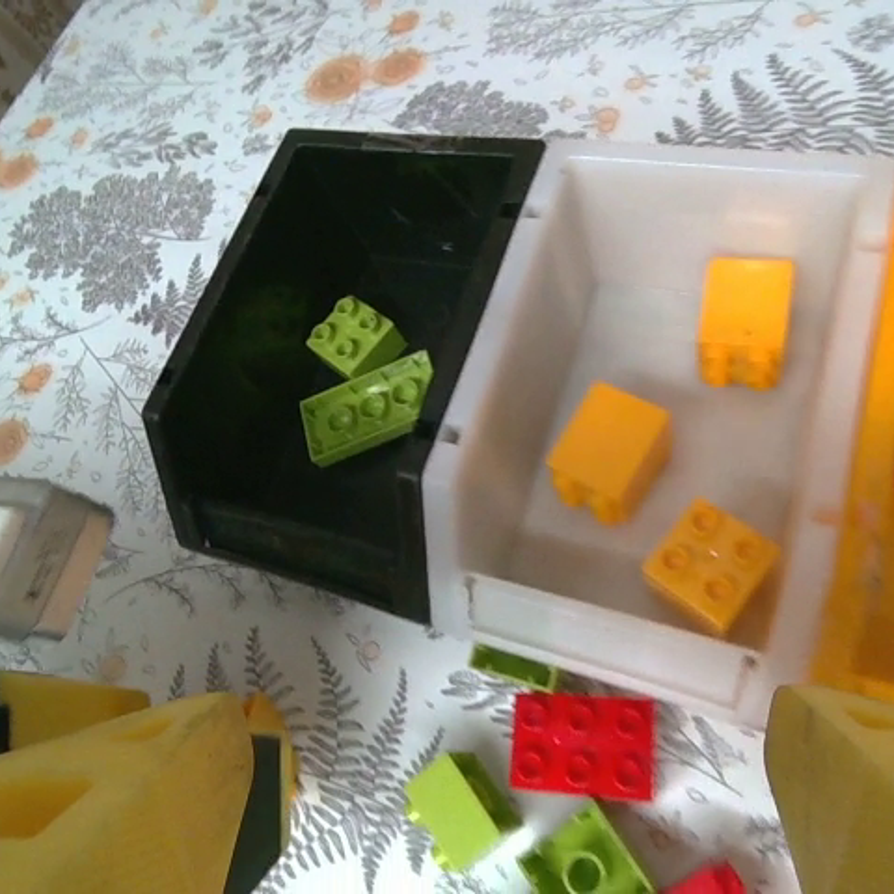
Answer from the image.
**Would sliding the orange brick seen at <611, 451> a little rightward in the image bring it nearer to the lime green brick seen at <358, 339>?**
no

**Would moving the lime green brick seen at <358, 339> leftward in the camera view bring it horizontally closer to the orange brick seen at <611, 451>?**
no

